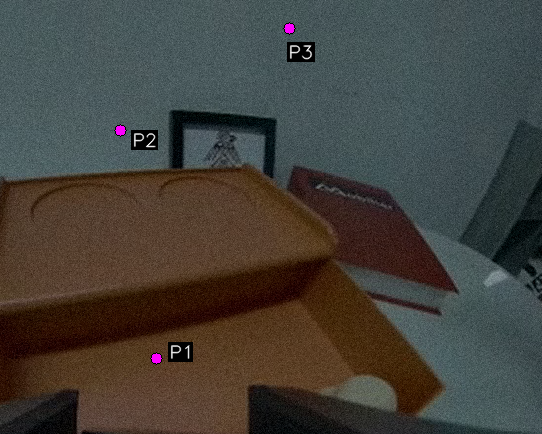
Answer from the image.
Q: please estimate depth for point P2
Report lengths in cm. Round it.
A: 33cm
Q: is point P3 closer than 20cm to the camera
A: no
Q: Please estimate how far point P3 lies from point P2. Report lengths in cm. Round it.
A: 26cm
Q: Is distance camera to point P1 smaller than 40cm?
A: yes
